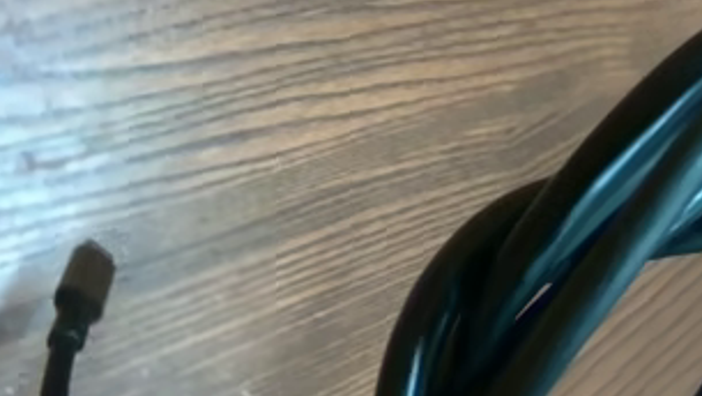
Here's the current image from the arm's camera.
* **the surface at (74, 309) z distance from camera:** 0.25 m
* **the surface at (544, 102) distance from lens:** 0.38 m
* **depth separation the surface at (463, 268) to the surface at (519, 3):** 0.28 m
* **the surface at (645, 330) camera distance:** 0.40 m
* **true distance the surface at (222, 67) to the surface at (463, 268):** 0.22 m
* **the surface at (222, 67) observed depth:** 0.29 m
